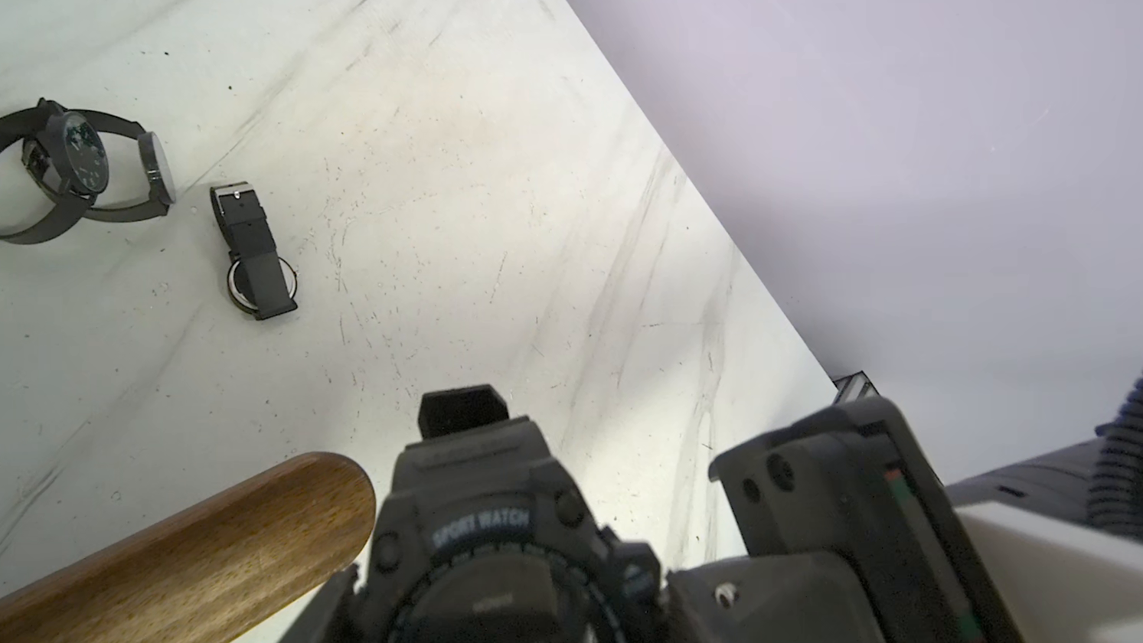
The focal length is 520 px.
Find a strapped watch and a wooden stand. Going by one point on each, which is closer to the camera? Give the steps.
Strapped watch: at (60, 128), depth ~ 26.1 cm
Wooden stand: at (116, 623), depth ~ 17.8 cm
Comparison: 17.8 < 26.1
Closer to the camera: wooden stand
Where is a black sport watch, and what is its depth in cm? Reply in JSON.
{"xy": [504, 613], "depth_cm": 7.8}
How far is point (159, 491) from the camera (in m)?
0.27
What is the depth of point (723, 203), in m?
0.70
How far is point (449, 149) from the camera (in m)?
0.47
